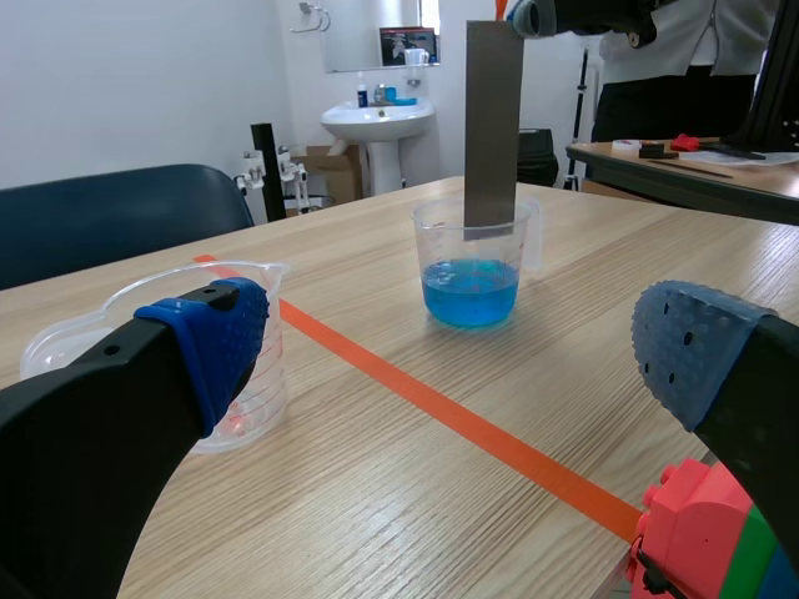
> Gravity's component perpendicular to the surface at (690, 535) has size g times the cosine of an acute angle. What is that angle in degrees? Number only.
77
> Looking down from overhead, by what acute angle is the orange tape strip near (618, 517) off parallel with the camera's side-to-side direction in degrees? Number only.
49
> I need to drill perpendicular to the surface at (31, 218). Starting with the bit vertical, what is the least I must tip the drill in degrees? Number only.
65
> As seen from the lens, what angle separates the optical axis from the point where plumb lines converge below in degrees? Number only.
65
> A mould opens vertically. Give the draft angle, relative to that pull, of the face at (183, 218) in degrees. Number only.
29
